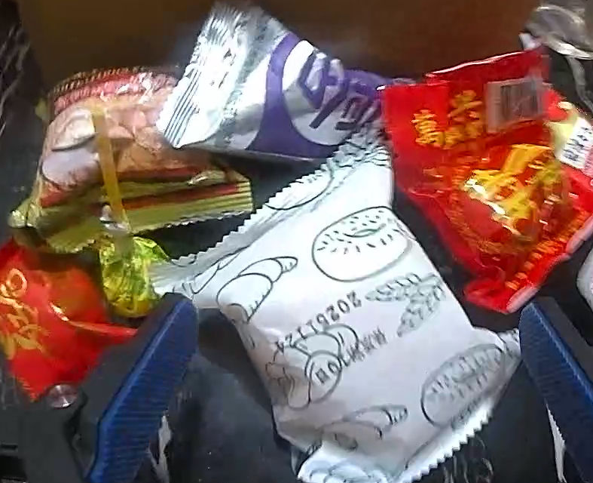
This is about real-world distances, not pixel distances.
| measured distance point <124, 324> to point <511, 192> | 138 mm |
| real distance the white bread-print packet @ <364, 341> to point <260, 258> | 34 mm |
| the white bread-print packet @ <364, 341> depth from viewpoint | 112 mm |
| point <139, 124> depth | 136 mm |
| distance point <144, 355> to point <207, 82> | 83 mm |
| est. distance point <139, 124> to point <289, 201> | 54 mm |
